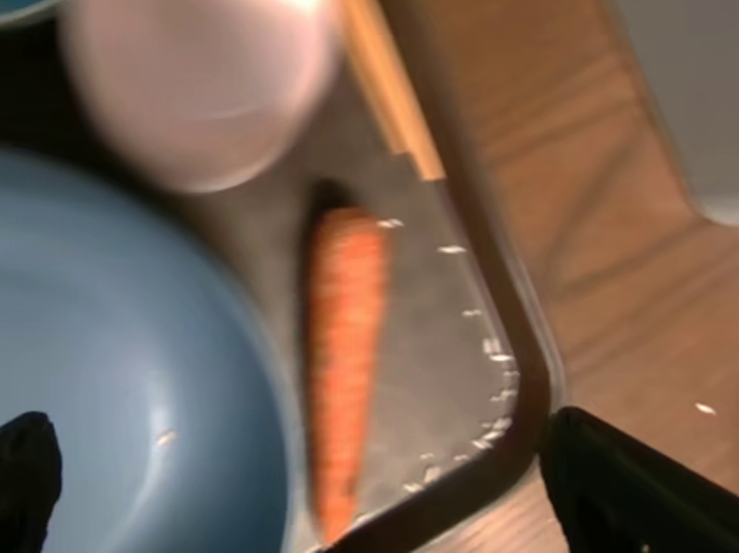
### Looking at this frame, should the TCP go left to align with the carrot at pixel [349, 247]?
no

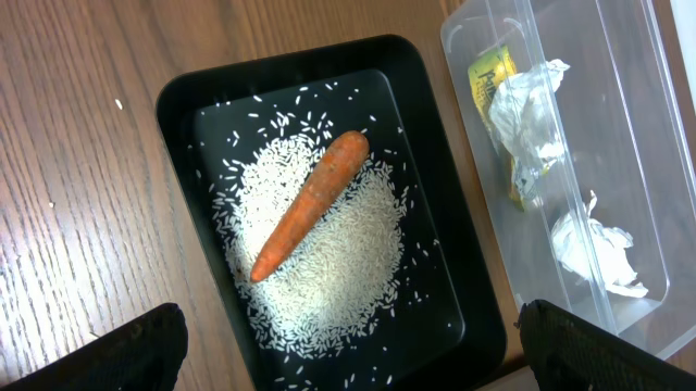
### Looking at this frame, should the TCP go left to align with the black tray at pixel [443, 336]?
no

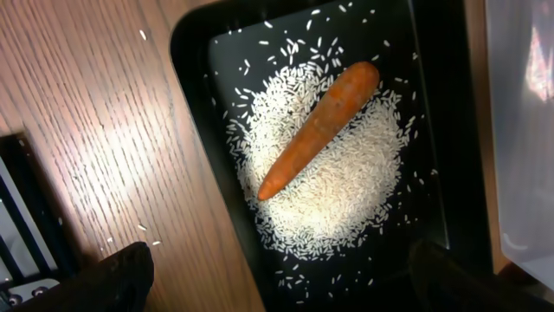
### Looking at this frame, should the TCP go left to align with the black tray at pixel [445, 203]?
no

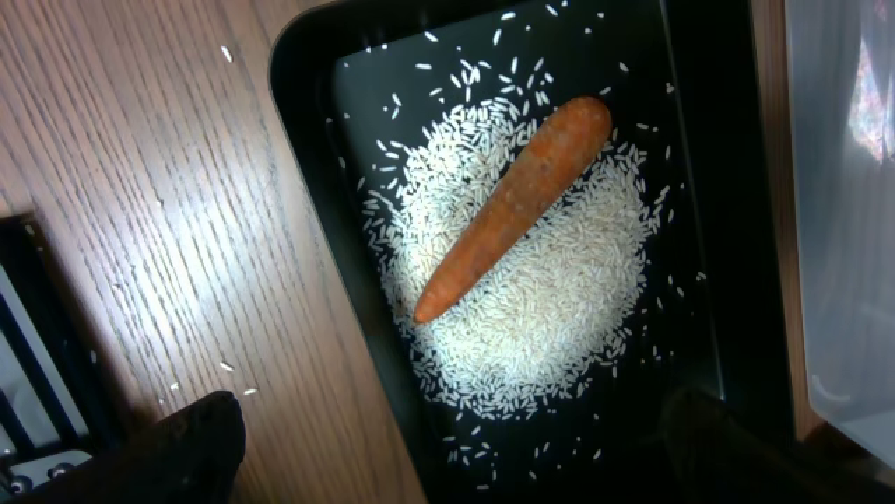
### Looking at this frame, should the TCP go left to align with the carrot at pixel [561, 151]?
no

